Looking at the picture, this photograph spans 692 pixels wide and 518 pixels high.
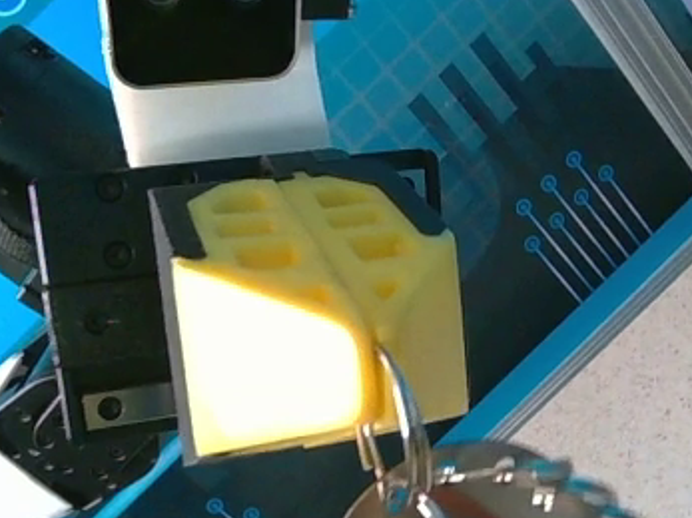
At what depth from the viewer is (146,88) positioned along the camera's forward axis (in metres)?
0.17

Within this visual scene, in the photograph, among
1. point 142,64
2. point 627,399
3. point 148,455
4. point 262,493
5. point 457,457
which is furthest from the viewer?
point 262,493

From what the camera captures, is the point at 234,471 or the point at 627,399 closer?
the point at 627,399

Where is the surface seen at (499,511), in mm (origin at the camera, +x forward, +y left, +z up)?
(106, -21, -34)

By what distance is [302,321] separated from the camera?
0.12 m

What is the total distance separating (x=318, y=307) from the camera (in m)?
0.12

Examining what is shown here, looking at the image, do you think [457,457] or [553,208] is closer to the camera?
[457,457]

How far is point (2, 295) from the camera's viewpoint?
72.6 cm

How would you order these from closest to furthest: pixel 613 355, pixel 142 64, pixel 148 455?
pixel 142 64 → pixel 148 455 → pixel 613 355

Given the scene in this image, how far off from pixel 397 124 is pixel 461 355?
2.215 ft

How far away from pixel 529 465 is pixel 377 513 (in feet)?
0.07

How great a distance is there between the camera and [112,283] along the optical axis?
17.6 cm

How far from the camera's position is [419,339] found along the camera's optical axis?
12.2 cm

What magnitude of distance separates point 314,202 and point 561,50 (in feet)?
2.40

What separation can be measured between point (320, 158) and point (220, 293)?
0.06 meters

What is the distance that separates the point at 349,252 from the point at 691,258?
78.0 centimetres

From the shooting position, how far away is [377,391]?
0.11 metres

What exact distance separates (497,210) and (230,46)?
0.70 meters

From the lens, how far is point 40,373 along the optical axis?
0.30 metres

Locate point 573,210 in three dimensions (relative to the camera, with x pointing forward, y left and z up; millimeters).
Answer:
(867, -247, 53)

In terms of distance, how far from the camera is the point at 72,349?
6.96 inches

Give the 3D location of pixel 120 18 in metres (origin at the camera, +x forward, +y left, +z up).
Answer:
(0.162, 0.047, 0.050)
